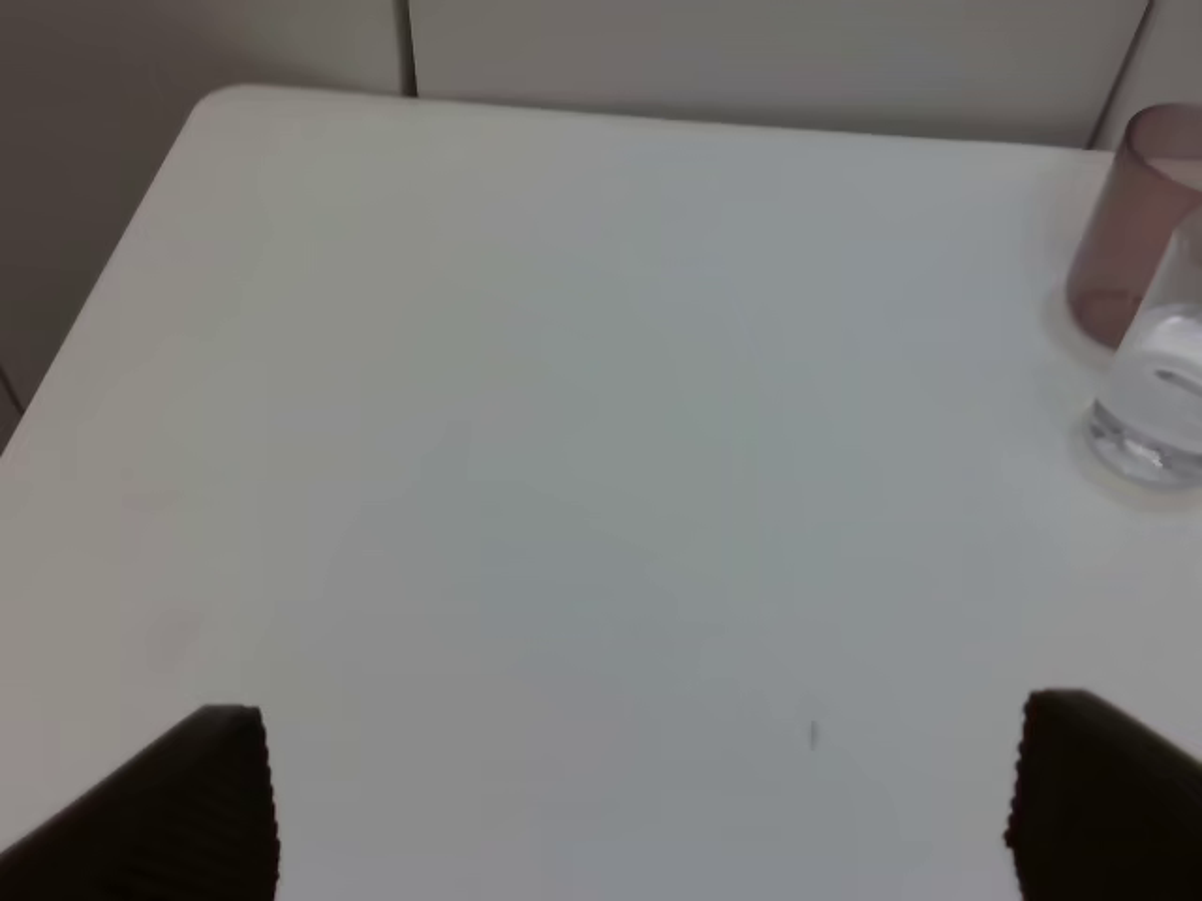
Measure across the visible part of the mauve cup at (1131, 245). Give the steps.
Physical size: about 11.4 cm
Edges: (1095, 338), (1187, 106)
Size in the image = sqrt((1187 - 1095)^2 + (338 - 106)^2) = 250 px
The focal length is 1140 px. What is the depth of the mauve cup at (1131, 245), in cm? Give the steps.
Distance from the camera = focal length * physical size / size in the image = 1140 * 11.4 / 250 = 52.0 cm
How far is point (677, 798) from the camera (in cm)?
38.7
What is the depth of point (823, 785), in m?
0.39
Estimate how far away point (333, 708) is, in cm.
40.5
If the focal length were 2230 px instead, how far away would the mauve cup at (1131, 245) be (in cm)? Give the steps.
Distance from the camera = focal length * physical size / size in the image = 2230 * 11.4 / 250 = 101.7 cm
